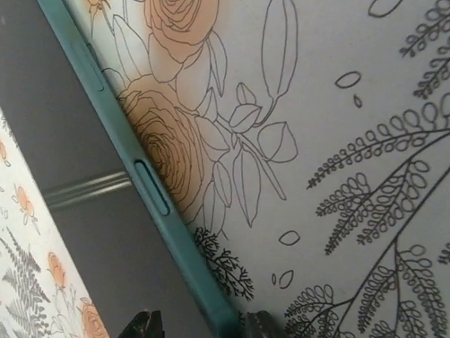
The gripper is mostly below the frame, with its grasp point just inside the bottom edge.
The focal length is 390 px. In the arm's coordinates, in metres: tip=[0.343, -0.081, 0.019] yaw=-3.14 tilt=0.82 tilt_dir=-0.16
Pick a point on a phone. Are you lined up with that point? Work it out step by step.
Phone: pixel (84, 184)
Spot straight below the gripper: (214, 325)
Error right in the picture ≈ -0.060 m
Error up in the picture ≈ 0.024 m
Picture right, in the arm's axes = (cos(yaw), sin(yaw)) = (cos(-3.14), sin(-3.14)) = (-1.000, -0.002)
Picture up, in the arm's axes = (-sin(yaw), cos(yaw)) = (0.002, -1.000)
Move = error right × picture right + error up × picture up = -0.060 × (-1.000, -0.002) + 0.024 × (0.002, -1.000) = (0.060, -0.024) m
Target = tip + move = (0.343, -0.081) + (0.060, -0.024) = (0.403, -0.105) m
Length of the move = √(0.060² + (-0.024)²) = 0.065 m
Lined up (within 0.02 m)? 0.065 ≥ 0.02, so no
